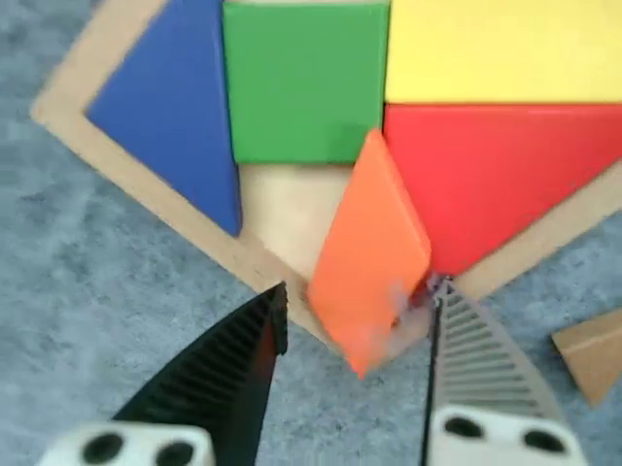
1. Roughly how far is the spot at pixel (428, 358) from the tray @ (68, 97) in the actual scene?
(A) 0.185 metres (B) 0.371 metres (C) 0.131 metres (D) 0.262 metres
(C) 0.131 metres
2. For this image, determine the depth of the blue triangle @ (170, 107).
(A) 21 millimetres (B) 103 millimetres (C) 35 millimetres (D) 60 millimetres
(B) 103 millimetres
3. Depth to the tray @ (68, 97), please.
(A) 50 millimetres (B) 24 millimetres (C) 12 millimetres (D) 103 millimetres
(D) 103 millimetres
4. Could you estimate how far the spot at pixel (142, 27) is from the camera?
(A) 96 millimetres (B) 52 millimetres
(A) 96 millimetres
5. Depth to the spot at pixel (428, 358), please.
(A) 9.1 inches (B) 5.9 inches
(B) 5.9 inches
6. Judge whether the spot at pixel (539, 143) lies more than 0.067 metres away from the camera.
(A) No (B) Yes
(B) Yes
